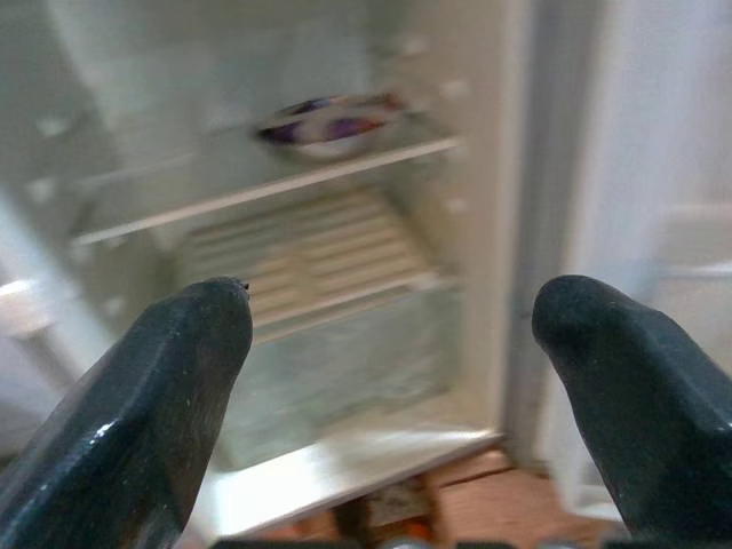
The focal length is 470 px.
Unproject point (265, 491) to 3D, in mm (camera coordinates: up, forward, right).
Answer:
(-294, 632, -141)

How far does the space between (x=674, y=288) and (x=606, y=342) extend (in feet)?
1.031

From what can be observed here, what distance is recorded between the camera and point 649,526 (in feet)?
0.224

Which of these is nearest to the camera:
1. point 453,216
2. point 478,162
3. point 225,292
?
point 225,292

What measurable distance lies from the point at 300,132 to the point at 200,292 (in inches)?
16.85

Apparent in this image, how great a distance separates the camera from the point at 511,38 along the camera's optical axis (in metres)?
0.342

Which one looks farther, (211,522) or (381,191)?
(381,191)

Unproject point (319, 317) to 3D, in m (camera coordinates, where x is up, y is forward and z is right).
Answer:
(-0.049, 0.550, -0.058)

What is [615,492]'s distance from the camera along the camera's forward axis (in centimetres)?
7.7

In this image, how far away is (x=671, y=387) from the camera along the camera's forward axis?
0.063 meters

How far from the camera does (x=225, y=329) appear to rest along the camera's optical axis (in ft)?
0.288

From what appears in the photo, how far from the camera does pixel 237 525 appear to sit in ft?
1.981

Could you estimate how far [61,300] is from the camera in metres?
0.382

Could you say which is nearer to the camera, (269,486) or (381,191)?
(269,486)

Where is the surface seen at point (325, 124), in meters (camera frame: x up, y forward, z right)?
(0.157, 0.479, -0.045)

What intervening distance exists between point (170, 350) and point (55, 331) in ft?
1.235

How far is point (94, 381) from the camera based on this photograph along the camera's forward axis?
62 millimetres

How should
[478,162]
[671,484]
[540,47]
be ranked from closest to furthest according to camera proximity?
[671,484], [540,47], [478,162]

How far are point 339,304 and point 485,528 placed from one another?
35.6cm

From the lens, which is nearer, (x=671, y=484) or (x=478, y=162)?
(x=671, y=484)

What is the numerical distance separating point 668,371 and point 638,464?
17mm

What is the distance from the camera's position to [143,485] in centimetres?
6.1

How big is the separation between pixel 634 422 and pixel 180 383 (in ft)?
0.226
